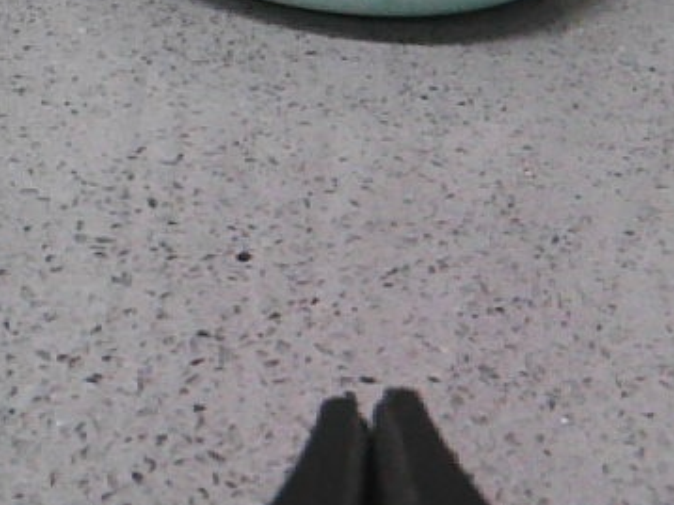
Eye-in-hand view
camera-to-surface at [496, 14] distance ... 0.306 meters
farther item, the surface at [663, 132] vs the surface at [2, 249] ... the surface at [663, 132]
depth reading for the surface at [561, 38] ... 0.299 meters
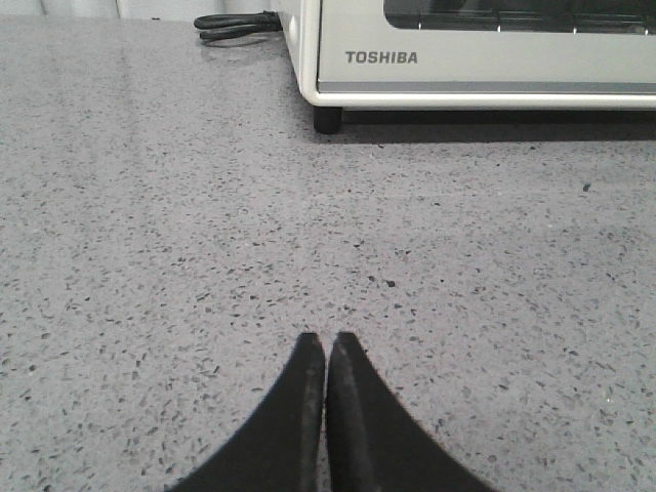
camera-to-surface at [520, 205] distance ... 0.249 meters
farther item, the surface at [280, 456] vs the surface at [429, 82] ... the surface at [429, 82]
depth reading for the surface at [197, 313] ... 0.189 meters
